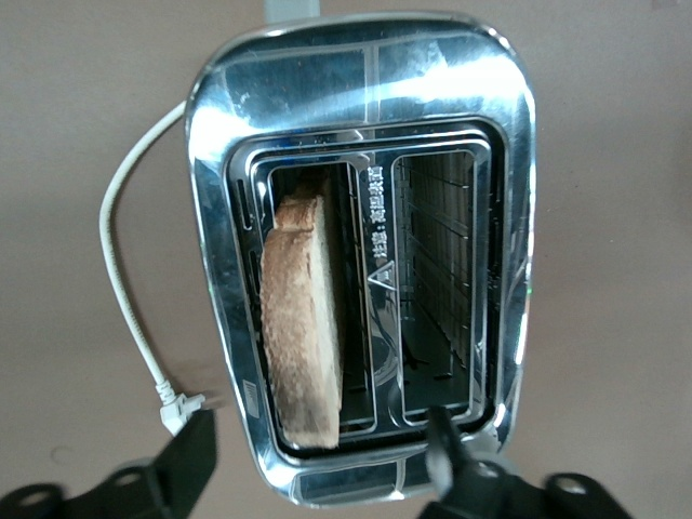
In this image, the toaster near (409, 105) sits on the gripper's right.
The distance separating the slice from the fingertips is 2 inches.
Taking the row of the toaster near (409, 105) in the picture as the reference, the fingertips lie below it.
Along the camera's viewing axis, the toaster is 7 inches out.
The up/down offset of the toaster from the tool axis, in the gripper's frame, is 5 inches up.
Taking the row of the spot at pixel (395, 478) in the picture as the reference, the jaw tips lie above it.
